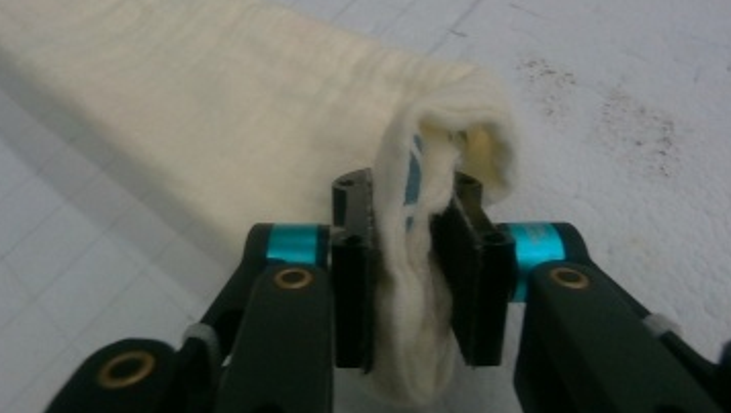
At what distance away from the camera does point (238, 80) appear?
4.97 inches

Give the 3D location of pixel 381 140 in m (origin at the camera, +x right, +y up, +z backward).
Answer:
(0.003, 0.014, -0.094)

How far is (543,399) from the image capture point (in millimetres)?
66

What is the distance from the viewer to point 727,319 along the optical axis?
9.8cm

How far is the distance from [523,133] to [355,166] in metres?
0.05

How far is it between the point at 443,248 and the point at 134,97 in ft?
0.34

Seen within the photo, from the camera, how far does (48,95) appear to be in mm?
148

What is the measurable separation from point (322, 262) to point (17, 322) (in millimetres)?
94

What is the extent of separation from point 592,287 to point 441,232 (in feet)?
0.10

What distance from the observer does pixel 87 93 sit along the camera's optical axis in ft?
0.44

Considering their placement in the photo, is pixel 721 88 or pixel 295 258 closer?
pixel 295 258

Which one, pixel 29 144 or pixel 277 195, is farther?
pixel 29 144

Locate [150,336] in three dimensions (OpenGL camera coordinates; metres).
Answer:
(-0.053, -0.032, -0.109)

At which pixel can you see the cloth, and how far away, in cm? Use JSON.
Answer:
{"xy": [230, 109], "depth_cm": 11.9}

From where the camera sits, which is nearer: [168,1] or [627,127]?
[627,127]

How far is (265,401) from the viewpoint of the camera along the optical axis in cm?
4.6

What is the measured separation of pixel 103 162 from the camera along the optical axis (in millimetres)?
136

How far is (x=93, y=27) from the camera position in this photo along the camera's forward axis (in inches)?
6.23
